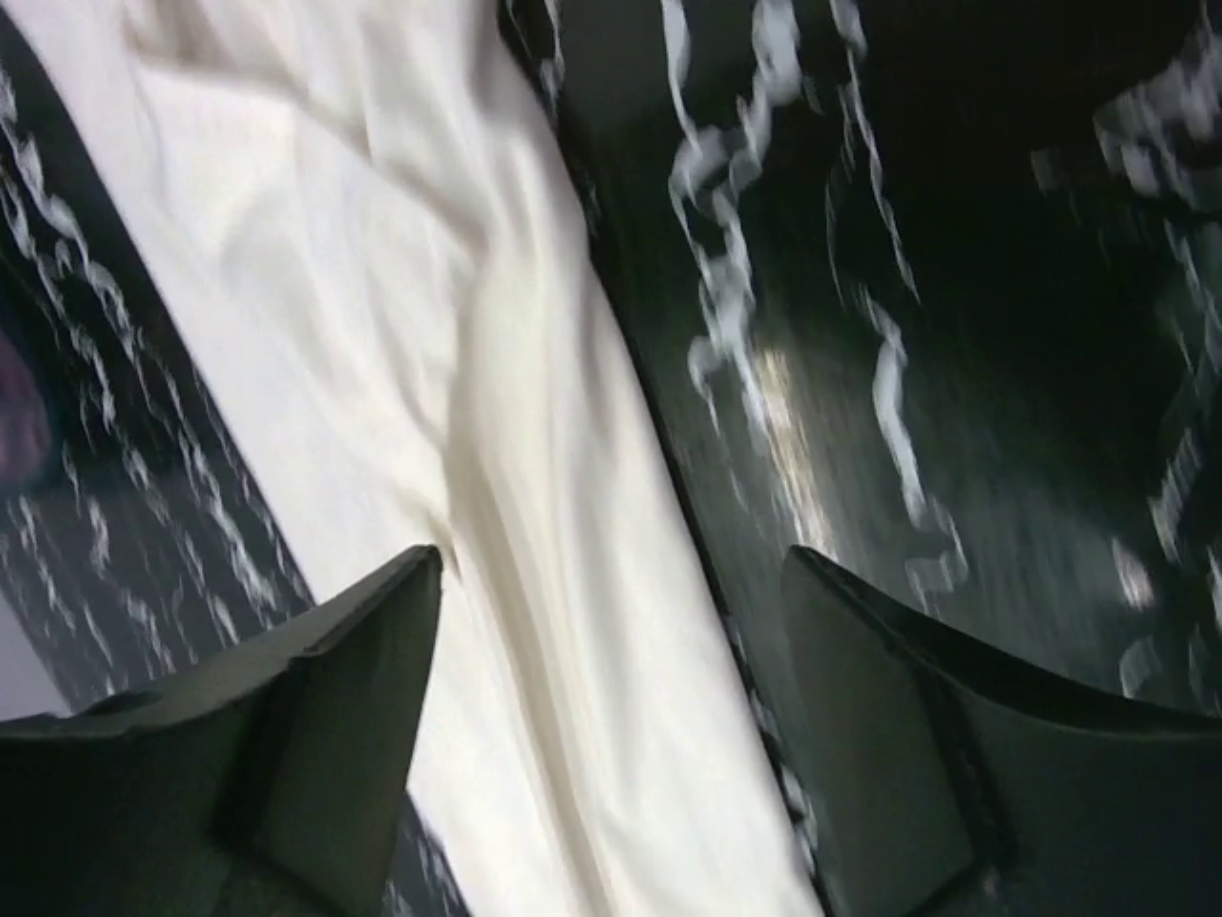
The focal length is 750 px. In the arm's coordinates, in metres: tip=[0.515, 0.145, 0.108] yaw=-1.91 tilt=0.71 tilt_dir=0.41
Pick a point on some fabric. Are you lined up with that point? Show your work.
Fabric: at (340, 191)
Spot straight below the gripper: (771, 432)
Gap right in the image ≈ -0.153 m
Gap up in the image ≈ 0.068 m
Image right, in the arm's axes = (cos(yaw), sin(yaw)) = (cos(-1.91), sin(-1.91)) = (-0.333, -0.943)
Image up, in the arm's axes = (-sin(yaw), cos(yaw)) = (0.943, -0.333)
Move = gap right · image right + gap up · image up = -0.153 · (-0.333, -0.943) + 0.068 · (0.943, -0.333) = (0.115, 0.122) m
Goal = tip + move = (0.515, 0.145) + (0.115, 0.122) = (0.630, 0.267) m
Distance to move = √(0.115² + 0.122²) = 0.168 m
Lined up (within 0.02 m)? 0.168 ≥ 0.02, so no
